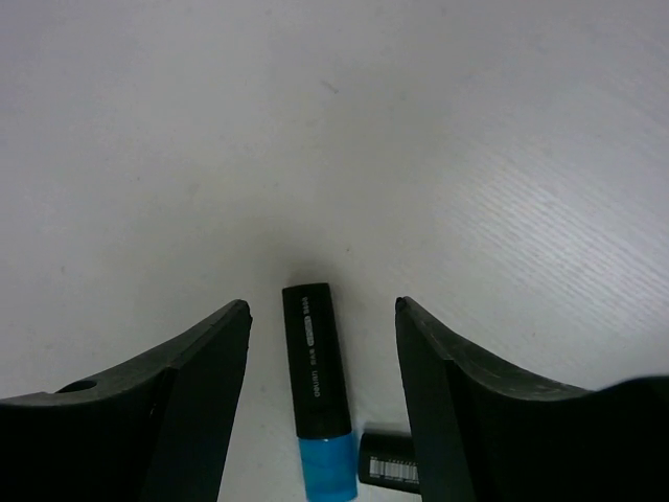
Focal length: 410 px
What's the distance from my viewpoint to the blue-capped highlighter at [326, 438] in cm? Just the number.
19.3
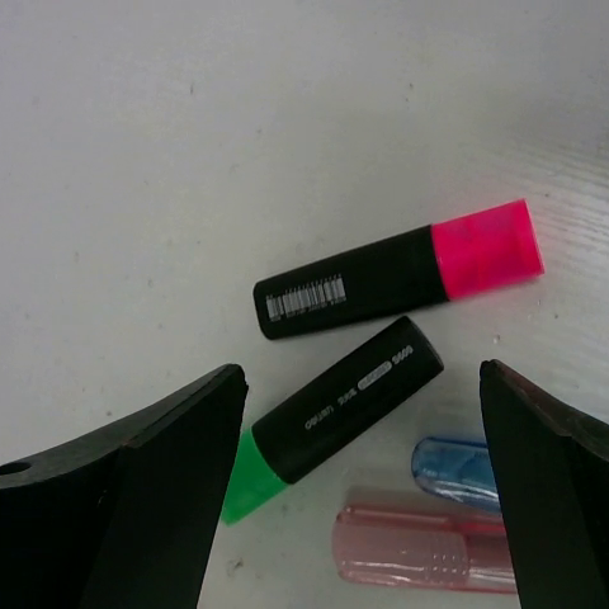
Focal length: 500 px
What's the distance from my viewpoint to the pink-capped highlighter at [485, 250] in cm? Just the number.
16.2
